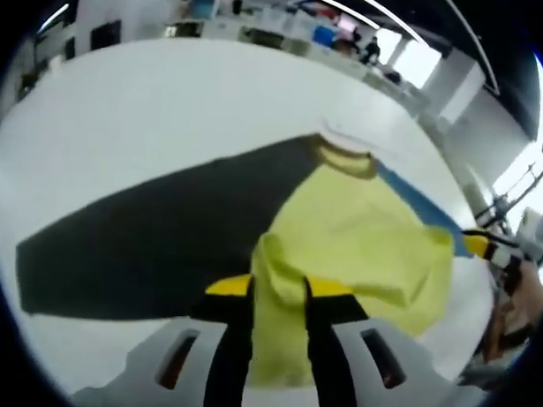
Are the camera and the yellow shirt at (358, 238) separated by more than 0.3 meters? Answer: no
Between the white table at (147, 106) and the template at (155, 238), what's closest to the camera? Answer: the template
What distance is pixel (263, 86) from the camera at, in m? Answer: approx. 0.34 meters
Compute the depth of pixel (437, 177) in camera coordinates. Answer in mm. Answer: approx. 420 millimeters
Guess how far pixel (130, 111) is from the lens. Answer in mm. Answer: approx. 203 millimeters
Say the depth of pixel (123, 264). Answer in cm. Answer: approx. 11 centimeters
